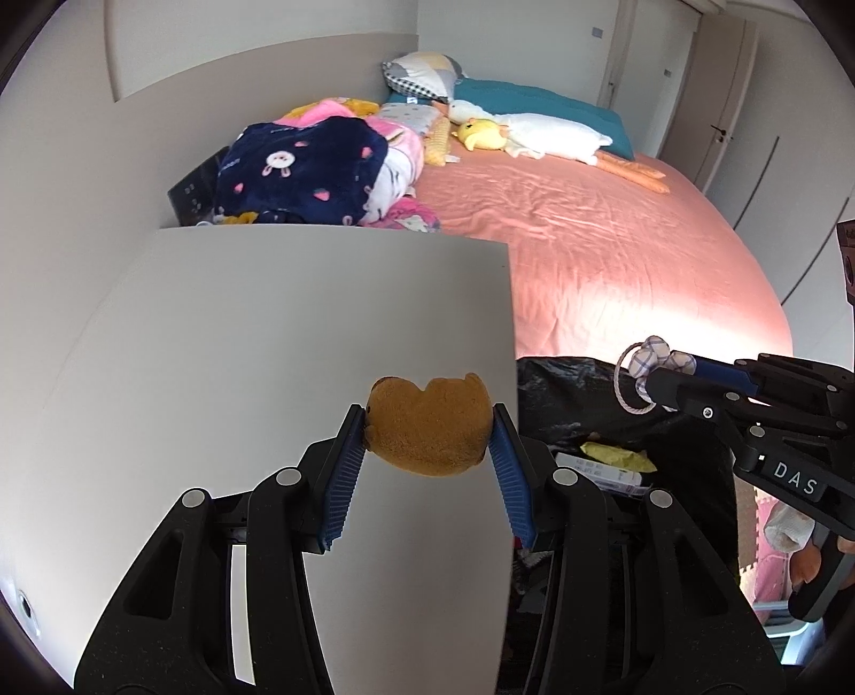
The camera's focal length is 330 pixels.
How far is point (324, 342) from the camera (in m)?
0.237
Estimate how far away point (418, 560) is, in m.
0.165
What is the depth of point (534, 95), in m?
1.307
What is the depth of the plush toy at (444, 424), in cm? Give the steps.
Actual span ≈ 4.4 cm
Opposite edges: (365, 428), (492, 423)
Apparent span = sqrt((492 - 365)^2 + (428 - 423)^2) = 127 px
Depth = focal length * actual span / apparent span = 330 * 4.4 / 127 = 11.4 cm
